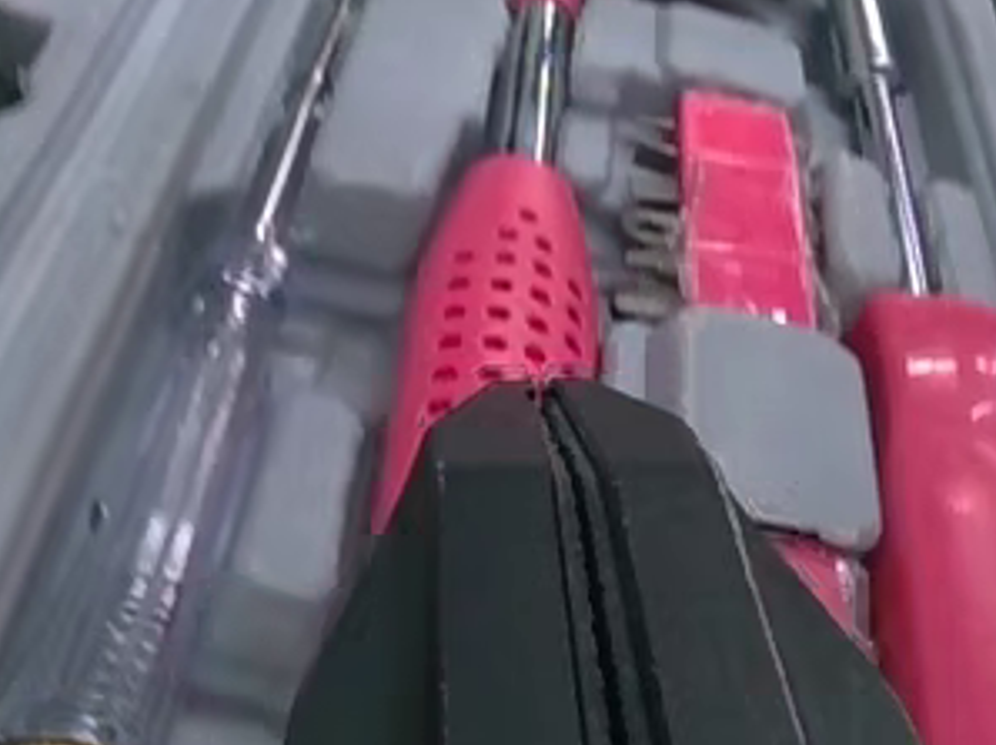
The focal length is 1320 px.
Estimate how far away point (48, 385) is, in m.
0.125
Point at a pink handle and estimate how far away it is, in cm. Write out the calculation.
Position in the image: (503, 302)
Edges: (406, 338), (596, 372)
Apparent span = √((596 − 406)² + (372 − 338)²) = 193 px
True span ≈ 2.1 cm
Distance from the camera = focal length × true span / apparent span = 1320 × 2.1 / 193 = 14.4 cm
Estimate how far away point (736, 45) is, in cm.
19.5
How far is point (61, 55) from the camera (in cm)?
16.3
